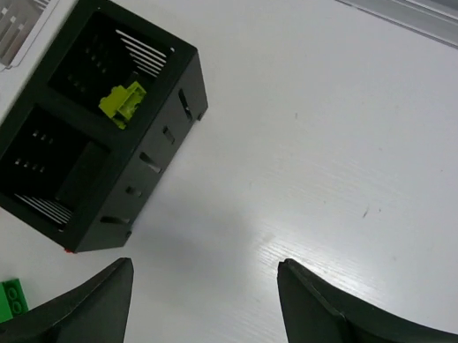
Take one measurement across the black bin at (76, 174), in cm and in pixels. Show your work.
Actual size ≈ 18.5 cm
Opposite edges: (36, 227), (158, 28)
Size in the image = √((158 - 36)² + (227 - 28)²) = 233 px
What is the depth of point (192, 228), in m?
0.394
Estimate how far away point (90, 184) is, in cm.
38.2
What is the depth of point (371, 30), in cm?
39.7
